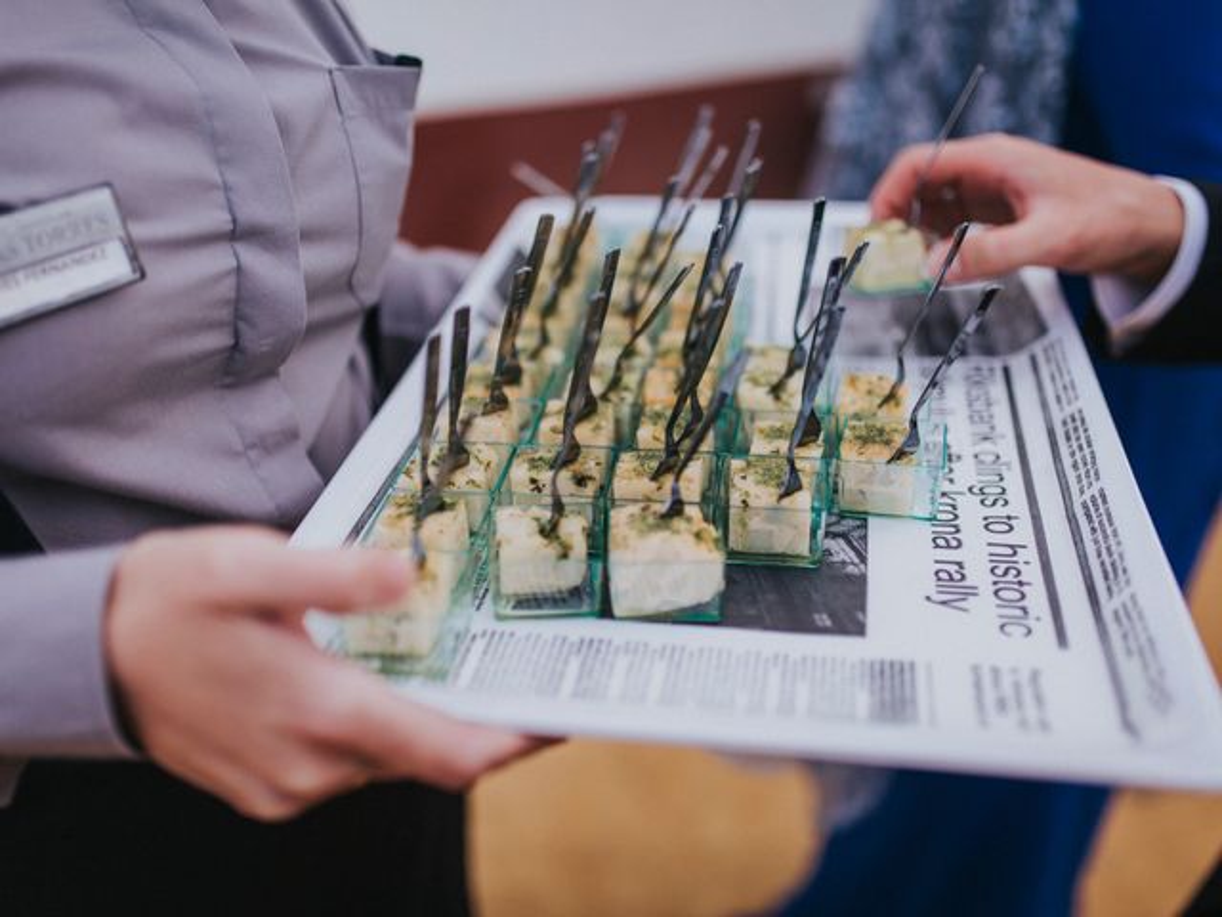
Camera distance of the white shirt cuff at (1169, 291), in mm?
703
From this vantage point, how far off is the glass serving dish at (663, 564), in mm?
572
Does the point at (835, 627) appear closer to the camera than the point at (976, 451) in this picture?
Yes
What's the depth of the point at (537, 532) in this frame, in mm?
593
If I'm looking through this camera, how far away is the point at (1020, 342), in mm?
736
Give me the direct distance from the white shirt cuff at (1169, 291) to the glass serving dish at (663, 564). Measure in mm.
273
